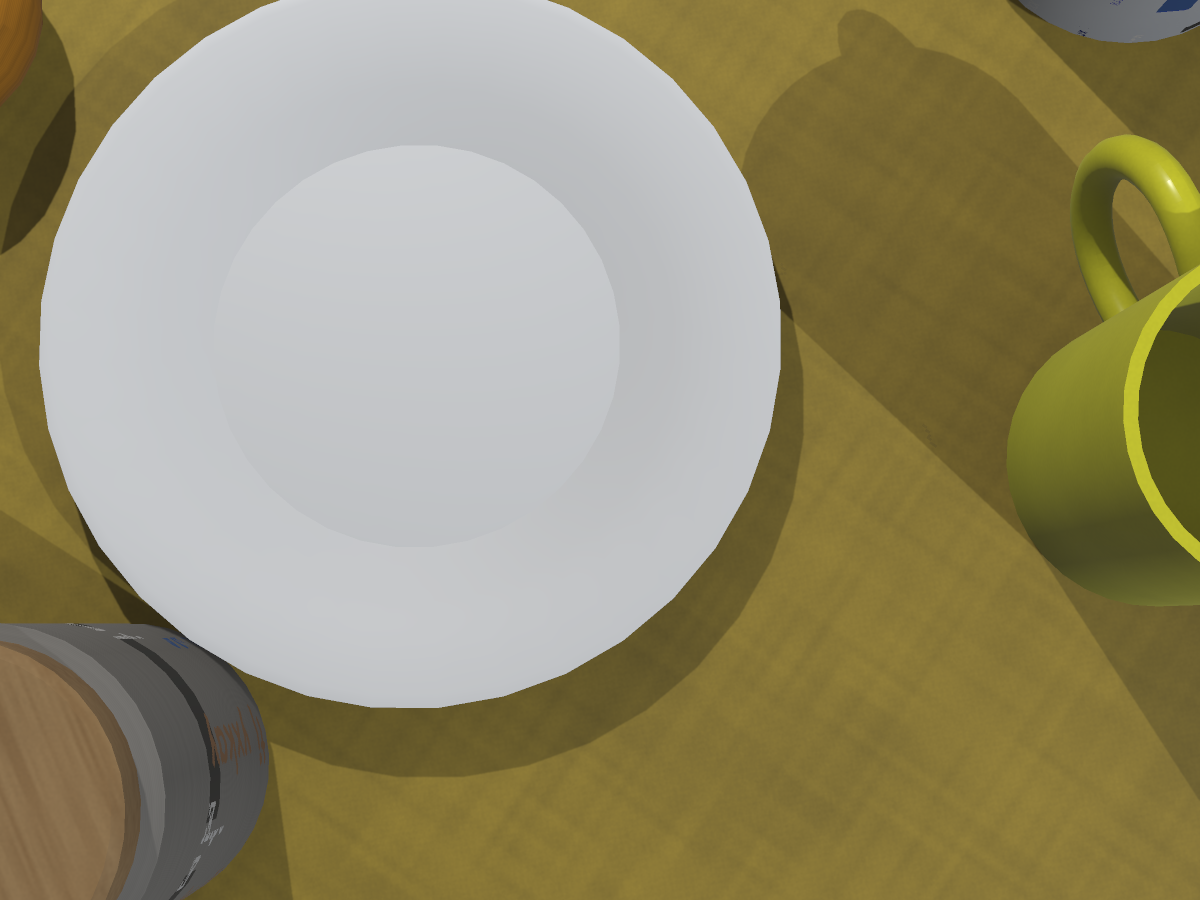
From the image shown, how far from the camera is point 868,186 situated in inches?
18.19

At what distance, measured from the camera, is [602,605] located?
1.425ft

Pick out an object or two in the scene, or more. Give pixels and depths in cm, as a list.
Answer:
- mug (1094, 402): 37.6 cm

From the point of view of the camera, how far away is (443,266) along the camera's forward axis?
1.495ft

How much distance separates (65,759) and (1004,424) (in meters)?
0.252

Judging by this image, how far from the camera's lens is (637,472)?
0.444 m

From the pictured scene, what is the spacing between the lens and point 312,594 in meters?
0.440

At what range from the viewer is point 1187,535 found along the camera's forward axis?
0.351m

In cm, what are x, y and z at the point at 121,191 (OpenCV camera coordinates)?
(-12.1, -6.5, 44.5)

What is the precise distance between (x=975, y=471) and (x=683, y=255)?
9.4cm

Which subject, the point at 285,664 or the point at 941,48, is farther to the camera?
the point at 941,48

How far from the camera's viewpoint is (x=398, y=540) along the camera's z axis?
1.472 ft

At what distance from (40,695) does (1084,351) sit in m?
0.240

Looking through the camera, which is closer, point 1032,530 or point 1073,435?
point 1073,435

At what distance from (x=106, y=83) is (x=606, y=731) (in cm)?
21.5

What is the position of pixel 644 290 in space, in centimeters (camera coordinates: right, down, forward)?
(1.1, -4.1, 45.2)

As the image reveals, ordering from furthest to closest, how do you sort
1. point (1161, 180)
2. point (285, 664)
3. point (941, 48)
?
point (941, 48), point (285, 664), point (1161, 180)

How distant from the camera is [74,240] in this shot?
0.441 metres
